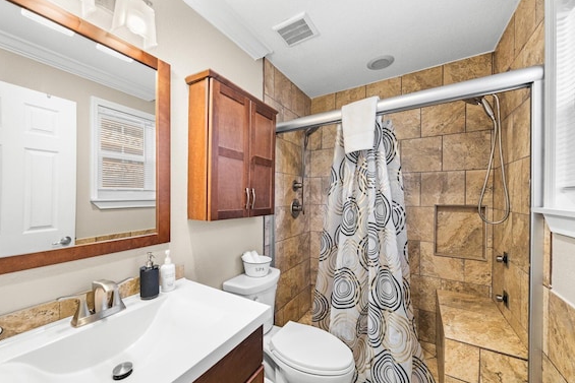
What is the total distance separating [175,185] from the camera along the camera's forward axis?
117 cm

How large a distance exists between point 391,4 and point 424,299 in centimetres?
216

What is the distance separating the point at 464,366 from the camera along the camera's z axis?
1306 millimetres

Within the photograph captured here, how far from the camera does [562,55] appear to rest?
3.60 feet

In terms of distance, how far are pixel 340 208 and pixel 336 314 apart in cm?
78

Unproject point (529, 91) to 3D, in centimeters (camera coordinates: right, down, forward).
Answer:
(119, -49, 126)

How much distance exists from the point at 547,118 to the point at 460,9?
83cm

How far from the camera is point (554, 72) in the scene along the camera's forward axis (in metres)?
1.11

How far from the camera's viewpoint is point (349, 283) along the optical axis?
175 cm

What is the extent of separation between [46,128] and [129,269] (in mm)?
610

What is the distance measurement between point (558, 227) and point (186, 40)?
75.4 inches

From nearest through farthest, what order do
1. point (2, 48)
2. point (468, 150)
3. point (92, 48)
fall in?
point (2, 48)
point (92, 48)
point (468, 150)

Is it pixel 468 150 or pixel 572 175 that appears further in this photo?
pixel 468 150

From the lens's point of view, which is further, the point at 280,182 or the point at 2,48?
the point at 280,182

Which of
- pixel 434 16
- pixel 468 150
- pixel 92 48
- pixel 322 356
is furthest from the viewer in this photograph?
pixel 468 150

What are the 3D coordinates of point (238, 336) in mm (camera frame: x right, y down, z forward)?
(-164, 477, 765)

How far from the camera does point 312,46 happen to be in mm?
1769

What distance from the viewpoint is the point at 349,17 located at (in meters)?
1.51

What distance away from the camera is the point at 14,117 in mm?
686

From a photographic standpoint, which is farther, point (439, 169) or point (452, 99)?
point (439, 169)

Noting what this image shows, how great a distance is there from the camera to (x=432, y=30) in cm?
166

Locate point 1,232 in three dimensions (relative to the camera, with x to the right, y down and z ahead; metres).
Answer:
(-0.86, 0.12, 0.66)

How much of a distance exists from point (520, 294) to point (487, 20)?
164 cm
